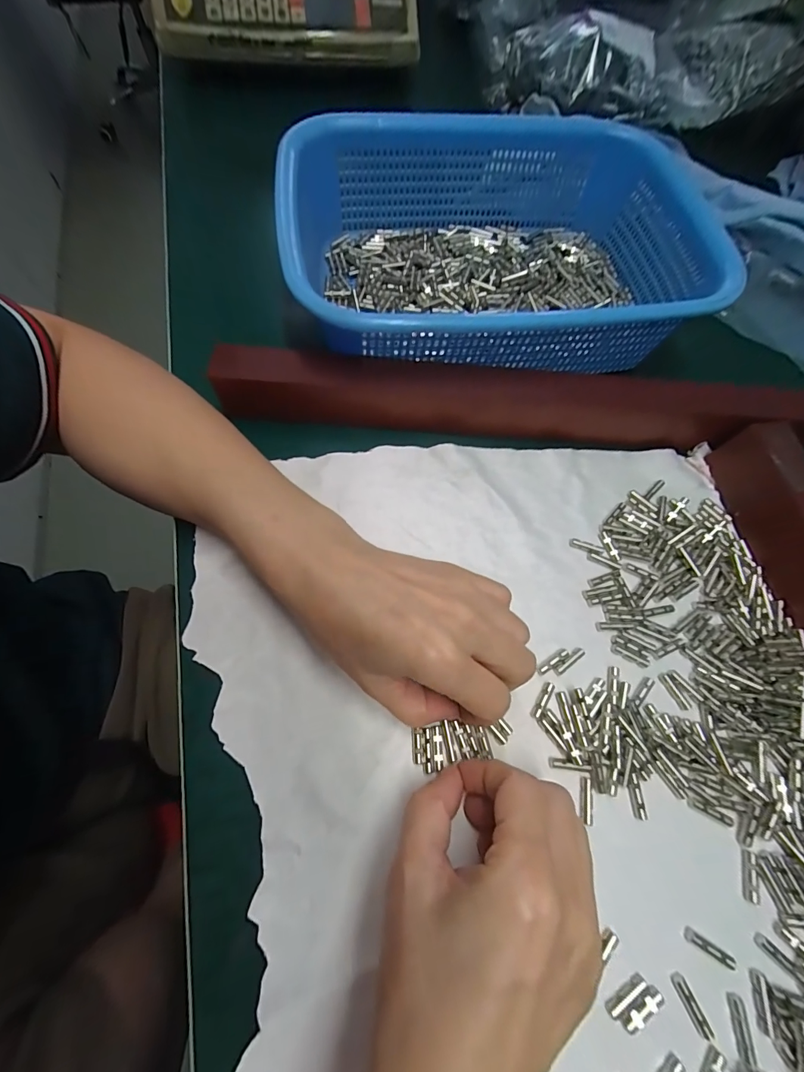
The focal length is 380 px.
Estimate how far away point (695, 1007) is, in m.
0.16
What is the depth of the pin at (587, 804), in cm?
19.0
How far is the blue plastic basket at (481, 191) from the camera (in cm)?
28.1
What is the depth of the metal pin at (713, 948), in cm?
17.1
